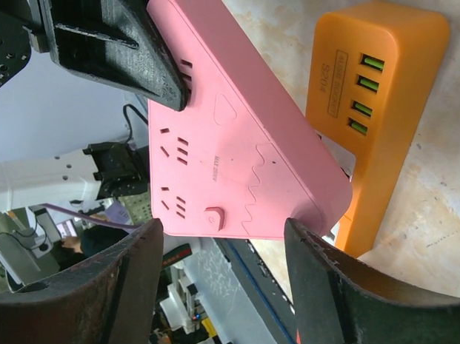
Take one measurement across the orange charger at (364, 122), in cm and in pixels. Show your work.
Real size ≈ 5.6 cm
Endpoints: (307, 102), (411, 140)
Size in pixels = √((411 - 307)² + (140 - 102)²) = 111 px
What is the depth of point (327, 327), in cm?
8.5
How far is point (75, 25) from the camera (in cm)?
16.3
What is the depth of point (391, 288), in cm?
7.1
